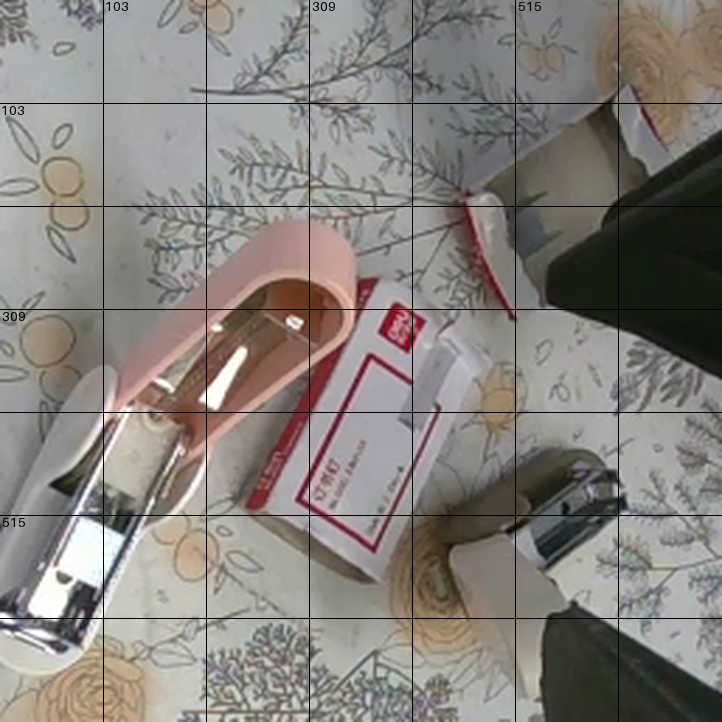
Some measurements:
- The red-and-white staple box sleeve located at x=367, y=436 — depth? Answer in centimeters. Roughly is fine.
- It's 27 centimetres away.
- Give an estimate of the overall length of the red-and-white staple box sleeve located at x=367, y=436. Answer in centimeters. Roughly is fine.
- Best guess, 7 centimetres.
